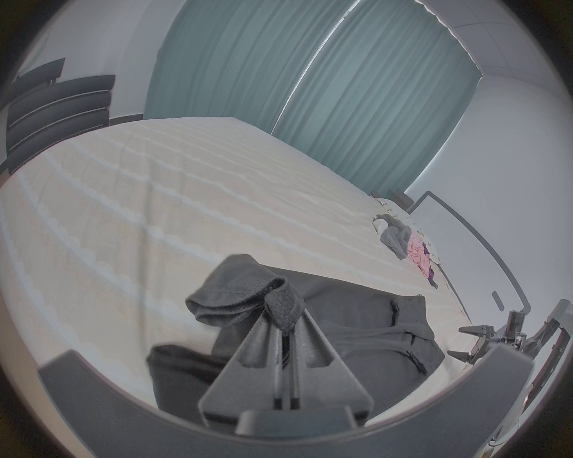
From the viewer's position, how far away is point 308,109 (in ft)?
4.001

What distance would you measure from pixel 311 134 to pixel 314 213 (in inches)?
51.82

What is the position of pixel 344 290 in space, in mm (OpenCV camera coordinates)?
(93, 97, 226)

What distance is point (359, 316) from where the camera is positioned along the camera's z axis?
0.205 m

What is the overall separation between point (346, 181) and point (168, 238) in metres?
1.302

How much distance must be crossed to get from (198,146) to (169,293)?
1.349 feet

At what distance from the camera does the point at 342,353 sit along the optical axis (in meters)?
0.147

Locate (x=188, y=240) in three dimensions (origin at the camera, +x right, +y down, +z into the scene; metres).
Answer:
(-0.124, 0.014, 0.177)

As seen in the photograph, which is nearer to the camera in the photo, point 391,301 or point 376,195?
point 391,301

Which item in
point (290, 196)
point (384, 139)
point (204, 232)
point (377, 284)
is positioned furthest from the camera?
point (384, 139)

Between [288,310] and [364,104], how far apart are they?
1772 millimetres

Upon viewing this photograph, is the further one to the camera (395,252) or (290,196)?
(395,252)

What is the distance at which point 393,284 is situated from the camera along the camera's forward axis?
1.185 feet

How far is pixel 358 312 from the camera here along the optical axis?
210mm

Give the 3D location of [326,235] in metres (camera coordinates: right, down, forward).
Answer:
(0.096, 0.016, 0.358)

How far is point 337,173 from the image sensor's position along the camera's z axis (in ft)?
5.199

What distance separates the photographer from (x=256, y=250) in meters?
0.224

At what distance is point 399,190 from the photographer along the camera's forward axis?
5.325 ft

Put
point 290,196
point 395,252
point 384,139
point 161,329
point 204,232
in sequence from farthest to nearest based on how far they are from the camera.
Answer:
point 384,139 > point 395,252 > point 290,196 > point 204,232 > point 161,329

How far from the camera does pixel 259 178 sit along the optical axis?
1.322 ft

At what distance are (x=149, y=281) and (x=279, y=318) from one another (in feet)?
0.465

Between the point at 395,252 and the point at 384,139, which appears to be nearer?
the point at 395,252

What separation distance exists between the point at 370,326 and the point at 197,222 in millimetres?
307
